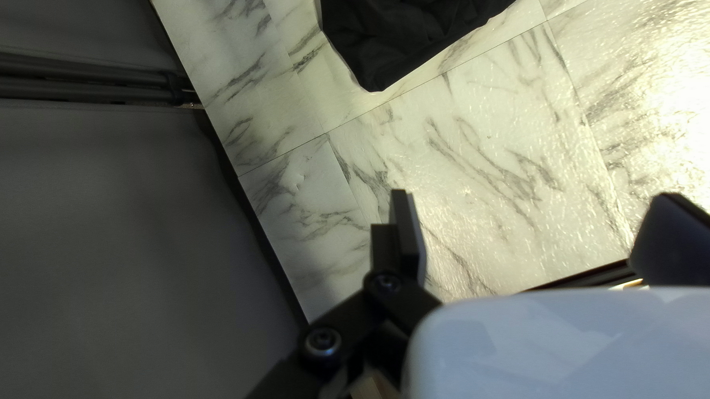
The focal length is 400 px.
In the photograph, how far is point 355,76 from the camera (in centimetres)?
53.7

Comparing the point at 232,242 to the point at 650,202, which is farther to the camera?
the point at 232,242

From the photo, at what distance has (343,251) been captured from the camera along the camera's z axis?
59.5 centimetres

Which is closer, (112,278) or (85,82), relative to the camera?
(112,278)

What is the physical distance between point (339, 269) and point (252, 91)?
28.6 centimetres

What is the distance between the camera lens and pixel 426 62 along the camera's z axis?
0.516 meters

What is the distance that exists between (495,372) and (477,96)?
1.605ft

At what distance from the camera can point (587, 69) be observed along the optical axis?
474mm

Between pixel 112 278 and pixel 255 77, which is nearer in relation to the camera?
pixel 112 278

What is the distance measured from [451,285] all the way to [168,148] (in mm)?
428

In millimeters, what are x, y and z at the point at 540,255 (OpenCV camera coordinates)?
(238, 57, 529)

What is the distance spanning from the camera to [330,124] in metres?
0.562

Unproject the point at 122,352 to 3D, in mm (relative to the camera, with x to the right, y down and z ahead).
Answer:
(-216, 130, 373)

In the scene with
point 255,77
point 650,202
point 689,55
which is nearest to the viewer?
point 650,202

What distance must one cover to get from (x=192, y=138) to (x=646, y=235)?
1.904 feet

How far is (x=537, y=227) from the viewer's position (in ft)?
1.717

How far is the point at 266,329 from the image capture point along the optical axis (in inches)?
22.26

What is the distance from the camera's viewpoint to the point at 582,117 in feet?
1.595

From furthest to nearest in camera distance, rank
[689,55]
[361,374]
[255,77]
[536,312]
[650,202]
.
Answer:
[255,77], [689,55], [650,202], [361,374], [536,312]

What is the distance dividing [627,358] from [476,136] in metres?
0.478

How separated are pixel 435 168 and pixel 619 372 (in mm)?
484

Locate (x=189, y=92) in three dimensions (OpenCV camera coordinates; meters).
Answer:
(-0.249, -0.176, 0.603)

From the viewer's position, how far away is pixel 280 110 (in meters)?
0.575
